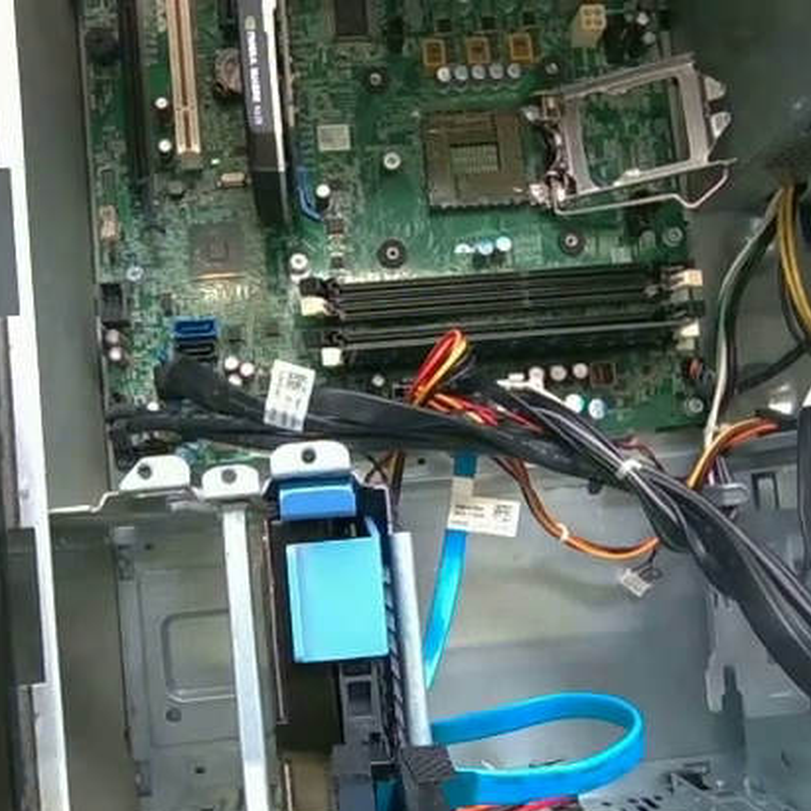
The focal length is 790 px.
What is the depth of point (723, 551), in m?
0.235
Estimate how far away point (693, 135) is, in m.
0.305
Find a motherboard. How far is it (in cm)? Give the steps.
Location: (324, 178)
Opposite edges: (93, 217), (683, 217)
Size in the image = 683 - 93 = 590 px
Actual size ≈ 24.2 cm
Depth = focal length · actual size / size in the image = 790 · 24.2 / 590 = 32.4 cm
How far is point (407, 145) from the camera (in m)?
0.323
